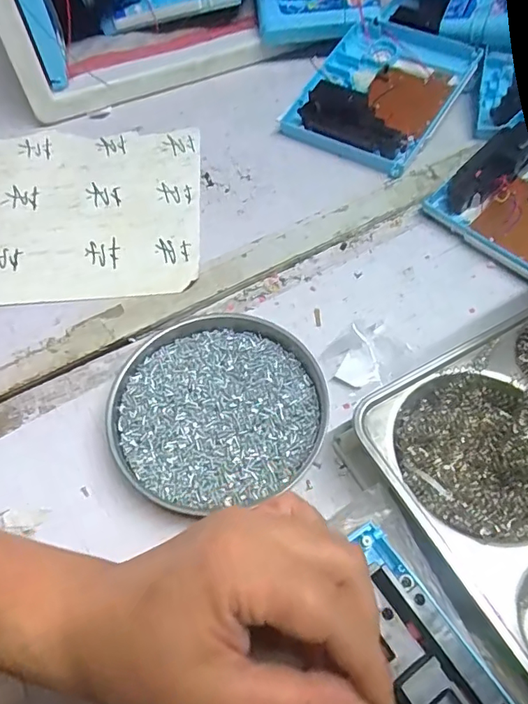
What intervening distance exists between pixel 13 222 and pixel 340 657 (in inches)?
16.73

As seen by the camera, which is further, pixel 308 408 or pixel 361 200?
pixel 361 200

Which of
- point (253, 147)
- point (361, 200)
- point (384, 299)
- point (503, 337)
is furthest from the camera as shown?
point (253, 147)

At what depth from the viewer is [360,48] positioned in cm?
51.2

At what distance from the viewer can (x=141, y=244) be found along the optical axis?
0.415 meters

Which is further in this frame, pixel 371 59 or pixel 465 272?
pixel 371 59

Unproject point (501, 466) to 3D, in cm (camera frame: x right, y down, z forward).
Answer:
(13.3, 6.4, 27.7)

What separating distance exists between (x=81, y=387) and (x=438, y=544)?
0.251 meters

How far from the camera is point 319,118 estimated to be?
464mm

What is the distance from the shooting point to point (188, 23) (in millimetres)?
557

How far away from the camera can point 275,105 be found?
51.8 cm

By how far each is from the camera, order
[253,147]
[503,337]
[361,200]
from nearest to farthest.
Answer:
1. [503,337]
2. [361,200]
3. [253,147]

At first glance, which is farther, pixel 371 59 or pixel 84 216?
pixel 371 59

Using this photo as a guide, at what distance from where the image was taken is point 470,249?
40.5cm

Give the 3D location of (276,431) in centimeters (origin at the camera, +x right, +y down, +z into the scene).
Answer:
(0.8, 5.2, 32.0)

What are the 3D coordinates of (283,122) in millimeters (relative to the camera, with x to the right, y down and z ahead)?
(19, -225, 484)

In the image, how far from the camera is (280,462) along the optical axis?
0.308m

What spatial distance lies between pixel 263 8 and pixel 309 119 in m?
0.185

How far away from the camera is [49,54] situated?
1.524ft

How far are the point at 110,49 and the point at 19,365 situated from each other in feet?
1.300

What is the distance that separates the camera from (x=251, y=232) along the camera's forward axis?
418 mm

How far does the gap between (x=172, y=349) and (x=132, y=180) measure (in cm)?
20.2

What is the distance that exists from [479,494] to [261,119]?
1.357 feet
